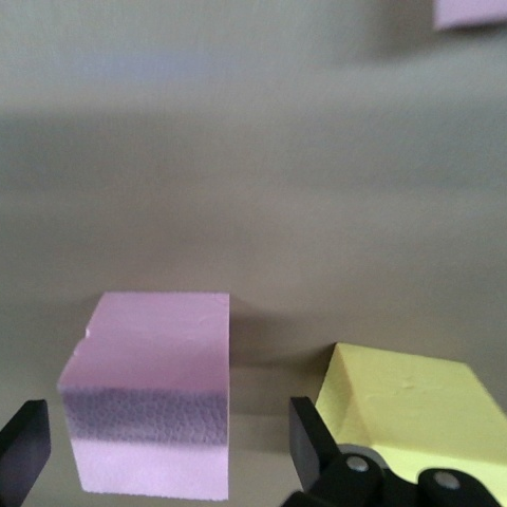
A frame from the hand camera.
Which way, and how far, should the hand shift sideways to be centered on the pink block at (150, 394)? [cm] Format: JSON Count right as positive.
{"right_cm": -0.5}
